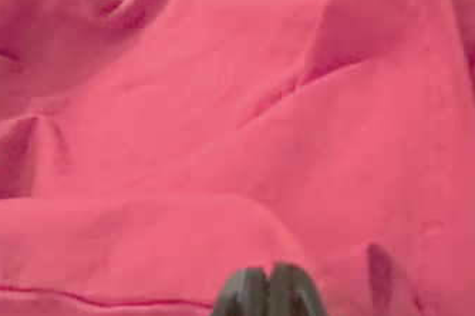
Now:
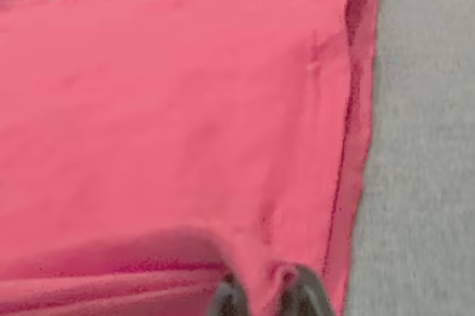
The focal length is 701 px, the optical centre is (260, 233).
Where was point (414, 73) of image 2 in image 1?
out of view
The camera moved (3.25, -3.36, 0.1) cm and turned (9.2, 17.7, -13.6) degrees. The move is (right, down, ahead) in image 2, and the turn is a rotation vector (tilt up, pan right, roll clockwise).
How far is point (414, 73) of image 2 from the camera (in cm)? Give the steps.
In image 1: out of view, so can't triangulate
Depth by eye ≈ 26.4 cm
